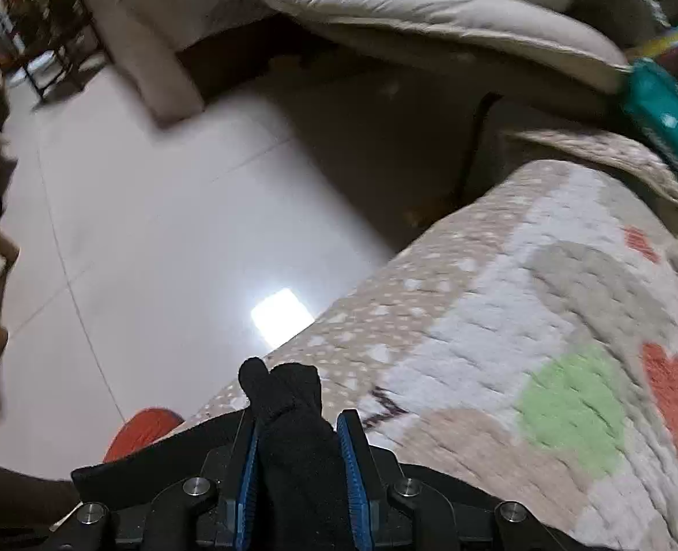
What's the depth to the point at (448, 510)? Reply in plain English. Measured from the camera, the point at (448, 510) is 6.1 cm away.
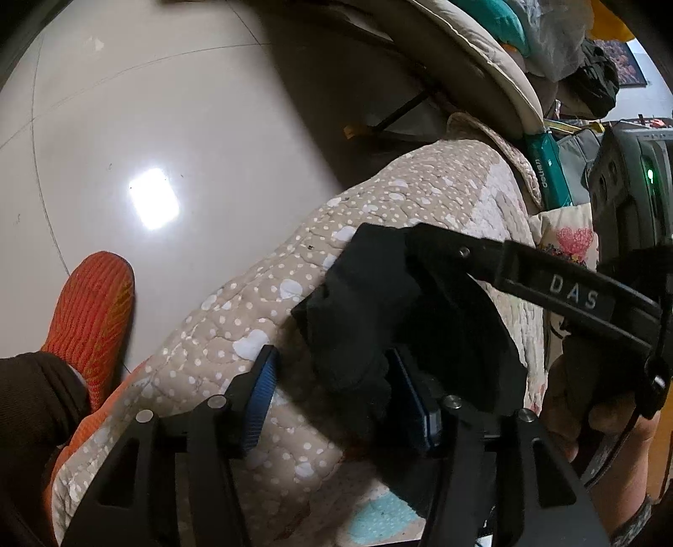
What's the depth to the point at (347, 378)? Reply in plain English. Measured from the camera, the point at (347, 378) is 10.5 cm away.
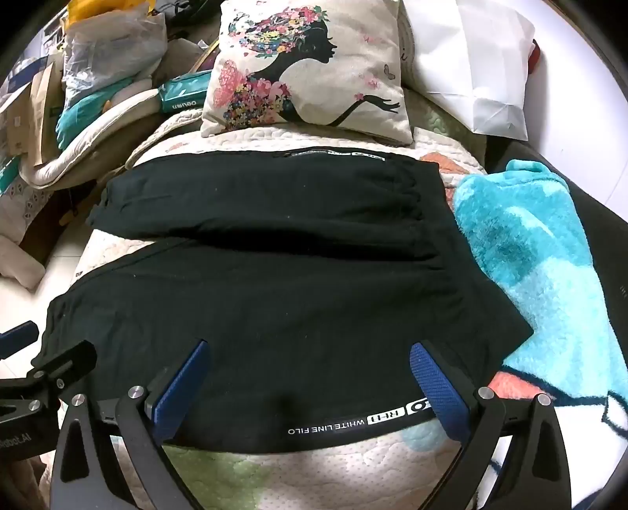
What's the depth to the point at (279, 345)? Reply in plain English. Measured from the camera, the point at (279, 345) is 17.7 cm away.
